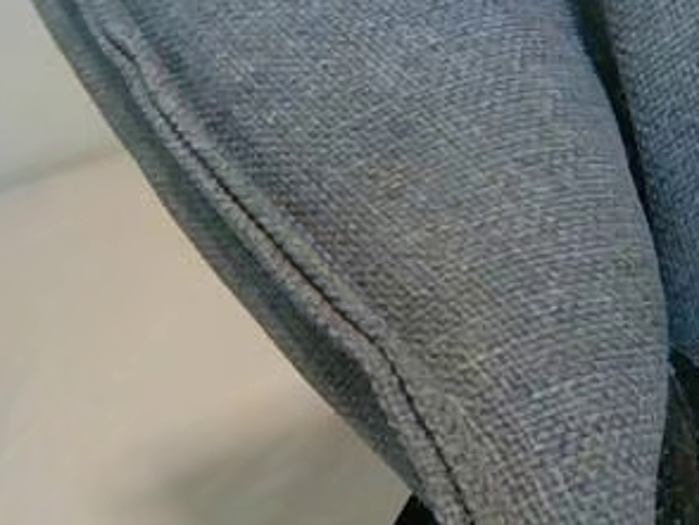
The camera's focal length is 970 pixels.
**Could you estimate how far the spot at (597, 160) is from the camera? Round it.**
9 cm

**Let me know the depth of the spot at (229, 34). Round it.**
10 cm

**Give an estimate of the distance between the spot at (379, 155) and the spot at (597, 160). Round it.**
2 cm

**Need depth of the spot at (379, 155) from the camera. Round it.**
9 cm

